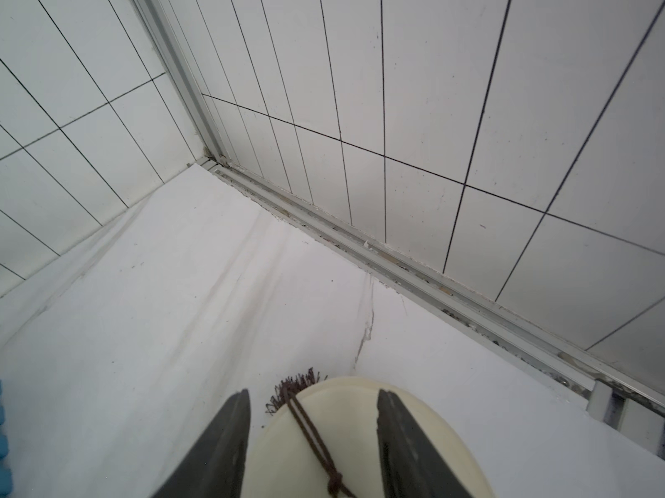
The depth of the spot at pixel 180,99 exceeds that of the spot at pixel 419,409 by 35 cm.
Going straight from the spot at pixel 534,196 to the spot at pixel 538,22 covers 11 cm.
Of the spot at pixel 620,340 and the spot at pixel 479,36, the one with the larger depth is the spot at pixel 620,340.
